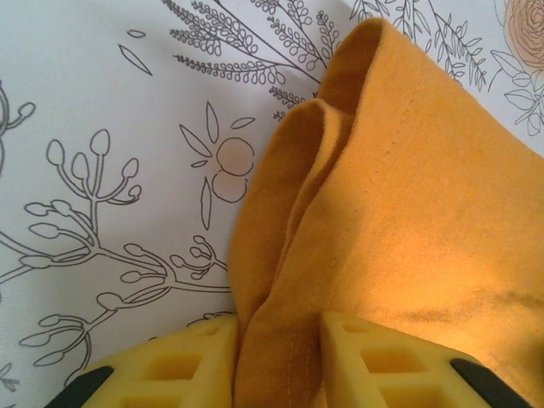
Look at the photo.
Between point column 421, row 252 and point column 125, row 222, the one that comes first in depth is point column 125, row 222.
Between the shirt at column 410, row 186 and point column 482, row 327, the one that comes first in depth is the shirt at column 410, row 186.
As far as I can tell, point column 451, row 112 is 9.5 cm from the camera.
Looking through the camera, point column 467, row 109 is about 9.8 cm away.
In this image, the depth of point column 308, row 65 is roughly 9.6 cm.
The distance from the camera to point column 437, row 219 is 10.2 cm.
